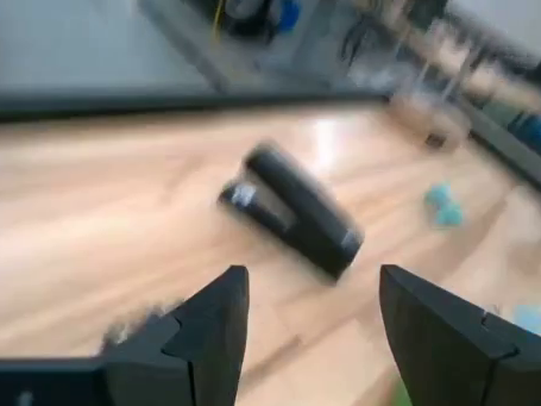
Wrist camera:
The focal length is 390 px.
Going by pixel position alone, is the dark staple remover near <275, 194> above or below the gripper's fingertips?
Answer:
Above.
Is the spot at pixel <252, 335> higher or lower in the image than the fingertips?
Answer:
Lower.
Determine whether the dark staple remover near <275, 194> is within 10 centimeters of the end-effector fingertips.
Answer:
No.
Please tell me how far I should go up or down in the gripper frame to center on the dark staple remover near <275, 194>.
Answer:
Down: 3.0 centimeters.
